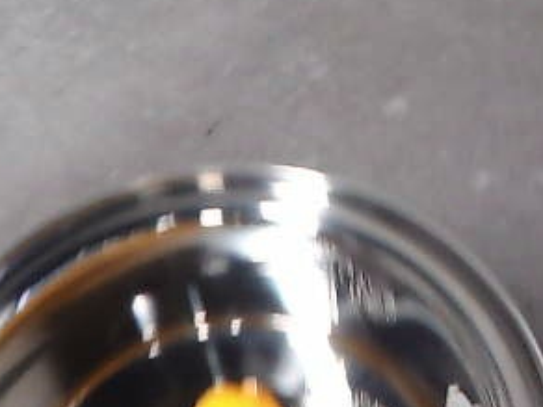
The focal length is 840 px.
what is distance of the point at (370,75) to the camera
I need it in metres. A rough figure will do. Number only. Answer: 0.58
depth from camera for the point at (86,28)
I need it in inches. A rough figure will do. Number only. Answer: 26
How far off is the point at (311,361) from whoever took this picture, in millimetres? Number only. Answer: 368
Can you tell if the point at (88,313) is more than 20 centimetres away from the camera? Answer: Yes
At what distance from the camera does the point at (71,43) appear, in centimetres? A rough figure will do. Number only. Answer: 64
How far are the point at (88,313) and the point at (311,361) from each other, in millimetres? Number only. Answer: 100
